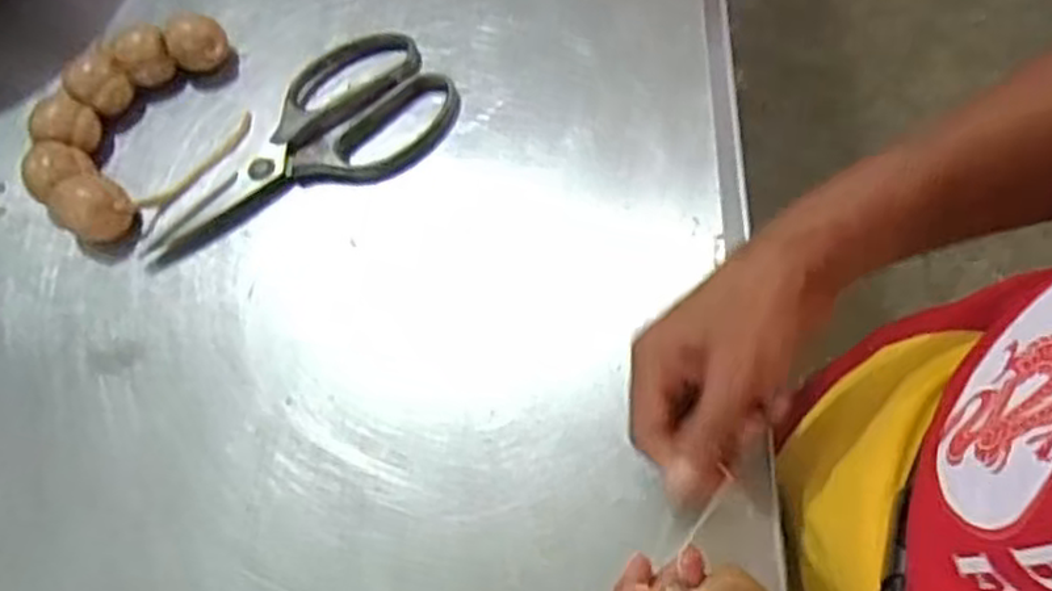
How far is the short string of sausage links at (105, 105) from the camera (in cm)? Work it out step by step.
Opposite edges: (39, 205), (228, 35)
Real size parallel to the image plane ~ 15.8 cm
Size in the image = sqrt((228 - 39)**2 + (205 - 35)**2) = 254 px
Focal length ~ 900 px
Depth = focal length * real size / size in the image = 900 * 15.8 / 254 = 56.0 cm
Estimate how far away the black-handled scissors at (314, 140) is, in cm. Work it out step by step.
Opposite edges: (146, 232), (459, 113)
Real size parallel to the image plane ~ 20.6 cm
Size in the image = sqrt((459 - 146)**2 + (232 - 113)**2) = 335 px
Depth = focal length * real size / size in the image = 900 * 20.6 / 335 = 55.3 cm
